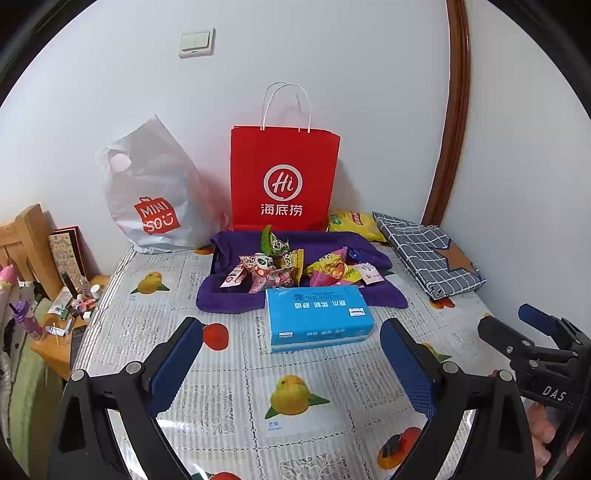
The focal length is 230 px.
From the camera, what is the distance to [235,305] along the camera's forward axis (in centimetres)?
35.5

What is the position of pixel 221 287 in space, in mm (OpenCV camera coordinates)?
(-120, 52, 375)

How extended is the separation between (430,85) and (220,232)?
2.571ft

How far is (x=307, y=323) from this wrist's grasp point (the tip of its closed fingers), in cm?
17.8

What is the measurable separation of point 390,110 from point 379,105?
4.1 centimetres

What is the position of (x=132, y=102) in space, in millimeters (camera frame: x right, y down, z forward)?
(-413, -400, 375)

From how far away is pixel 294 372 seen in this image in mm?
292

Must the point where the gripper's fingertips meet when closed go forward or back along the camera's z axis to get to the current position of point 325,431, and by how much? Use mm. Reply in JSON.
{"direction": "forward", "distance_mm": 87}

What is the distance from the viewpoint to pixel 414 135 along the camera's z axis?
56.8 cm

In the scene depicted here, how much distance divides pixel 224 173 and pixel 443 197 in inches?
28.41

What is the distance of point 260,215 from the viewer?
51.2 cm

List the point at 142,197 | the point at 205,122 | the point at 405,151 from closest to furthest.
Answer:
the point at 142,197 < the point at 205,122 < the point at 405,151

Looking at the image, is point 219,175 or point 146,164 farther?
point 219,175

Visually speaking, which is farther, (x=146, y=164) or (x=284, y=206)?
(x=284, y=206)

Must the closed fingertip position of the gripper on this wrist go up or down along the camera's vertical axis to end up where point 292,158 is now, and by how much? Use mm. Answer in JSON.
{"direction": "up", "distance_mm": 239}

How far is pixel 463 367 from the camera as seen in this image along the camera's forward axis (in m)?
0.282

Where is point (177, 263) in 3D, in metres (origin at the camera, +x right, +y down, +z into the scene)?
(-0.251, 0.016, 0.453)

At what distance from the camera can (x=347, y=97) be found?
484mm

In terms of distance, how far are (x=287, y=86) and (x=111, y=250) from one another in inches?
29.03

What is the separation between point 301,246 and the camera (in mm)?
548

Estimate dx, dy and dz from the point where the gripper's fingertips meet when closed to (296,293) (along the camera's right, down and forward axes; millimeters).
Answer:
(7, 21, 208)

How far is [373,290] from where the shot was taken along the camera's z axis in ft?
1.310

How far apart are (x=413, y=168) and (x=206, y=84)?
0.664m

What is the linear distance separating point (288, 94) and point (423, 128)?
0.442 meters

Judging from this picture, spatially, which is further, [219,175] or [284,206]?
[219,175]

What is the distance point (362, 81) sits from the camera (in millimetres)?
459

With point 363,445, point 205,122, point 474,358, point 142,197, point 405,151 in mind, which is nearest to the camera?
point 363,445
